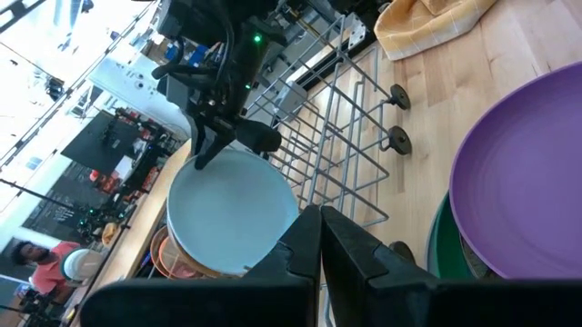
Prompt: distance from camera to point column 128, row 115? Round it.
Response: 2.98m, roughly.

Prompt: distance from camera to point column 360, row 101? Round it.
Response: 0.59m, roughly.

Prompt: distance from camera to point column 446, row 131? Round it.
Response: 0.40m, roughly.

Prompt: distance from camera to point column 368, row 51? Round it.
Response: 0.68m, roughly.

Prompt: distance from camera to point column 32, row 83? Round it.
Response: 3.60m, roughly.

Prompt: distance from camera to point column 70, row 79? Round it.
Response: 3.89m, roughly.

